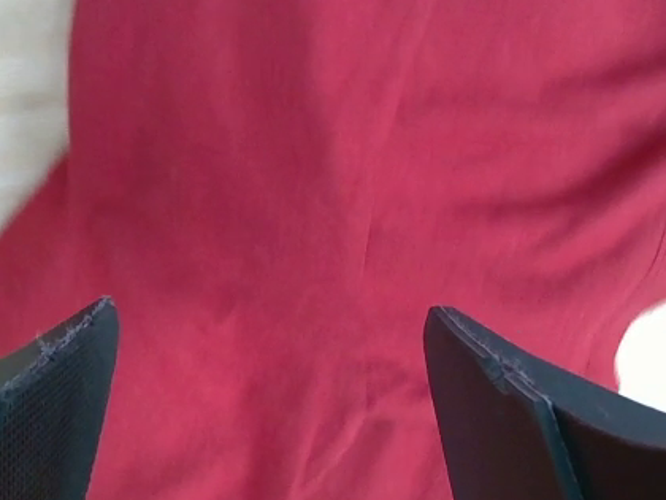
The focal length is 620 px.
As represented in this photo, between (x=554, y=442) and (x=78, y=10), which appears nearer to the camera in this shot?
(x=554, y=442)

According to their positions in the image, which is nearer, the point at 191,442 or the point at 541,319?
the point at 191,442

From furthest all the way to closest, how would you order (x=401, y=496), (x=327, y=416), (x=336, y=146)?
(x=401, y=496), (x=327, y=416), (x=336, y=146)

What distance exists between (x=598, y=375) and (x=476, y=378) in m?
0.18

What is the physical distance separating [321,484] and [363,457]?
2.0 cm

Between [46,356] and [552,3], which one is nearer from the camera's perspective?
[46,356]

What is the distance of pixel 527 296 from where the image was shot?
0.822ft

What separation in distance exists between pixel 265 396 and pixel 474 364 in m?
0.13

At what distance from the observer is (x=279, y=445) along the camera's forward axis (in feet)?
0.77

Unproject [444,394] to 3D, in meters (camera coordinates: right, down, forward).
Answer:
(0.023, 0.030, 0.133)

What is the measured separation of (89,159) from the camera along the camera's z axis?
0.19 m

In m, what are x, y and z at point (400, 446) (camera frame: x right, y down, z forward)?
(0.026, 0.078, 0.250)

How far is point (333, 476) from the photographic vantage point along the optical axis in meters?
0.24

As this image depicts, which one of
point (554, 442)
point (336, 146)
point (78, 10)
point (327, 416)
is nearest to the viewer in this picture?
point (554, 442)

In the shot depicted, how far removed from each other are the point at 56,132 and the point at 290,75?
77 mm

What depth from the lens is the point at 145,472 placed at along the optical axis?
0.730 ft

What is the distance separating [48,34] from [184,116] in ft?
0.15

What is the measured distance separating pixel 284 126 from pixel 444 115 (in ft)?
0.19

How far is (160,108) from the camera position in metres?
0.19

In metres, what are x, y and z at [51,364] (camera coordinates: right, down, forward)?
(-0.046, 0.019, 0.099)

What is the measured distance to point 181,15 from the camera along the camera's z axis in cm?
18.8

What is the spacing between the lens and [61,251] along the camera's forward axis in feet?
0.64

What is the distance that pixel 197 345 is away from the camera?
0.708 ft
